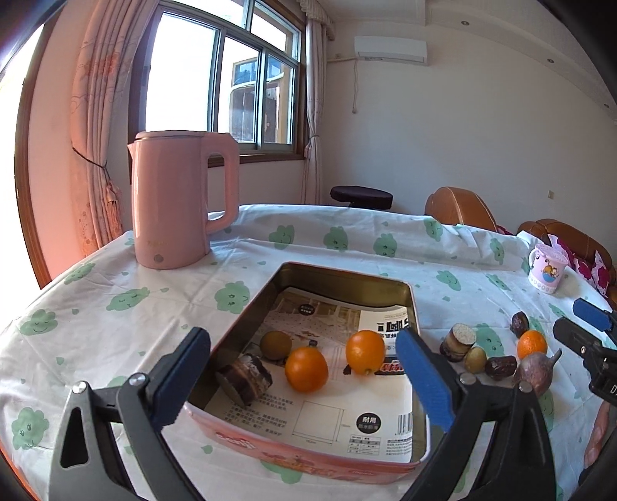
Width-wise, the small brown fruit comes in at 28 millimeters.
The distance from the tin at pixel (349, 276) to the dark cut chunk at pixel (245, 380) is 164 millimeters.
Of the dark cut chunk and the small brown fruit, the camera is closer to the dark cut chunk.
